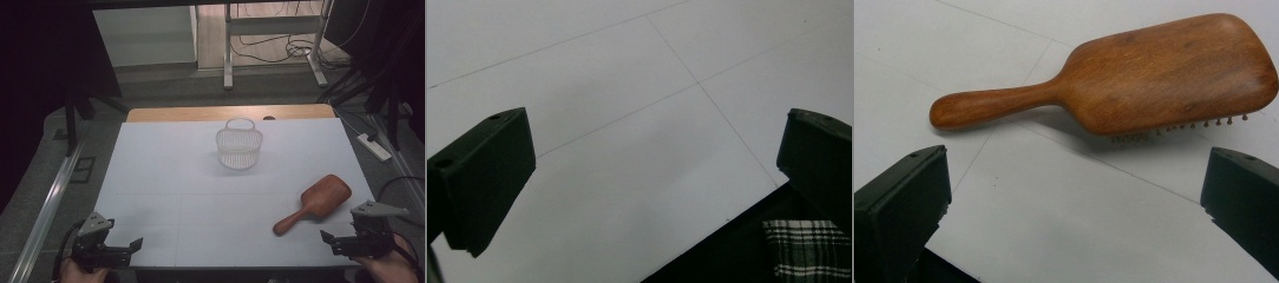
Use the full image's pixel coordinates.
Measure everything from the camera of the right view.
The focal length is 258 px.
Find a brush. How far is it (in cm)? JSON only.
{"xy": [1130, 76], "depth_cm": 16.9}
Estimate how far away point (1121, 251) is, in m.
0.17
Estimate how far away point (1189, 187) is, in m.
0.18
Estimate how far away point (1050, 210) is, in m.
0.18
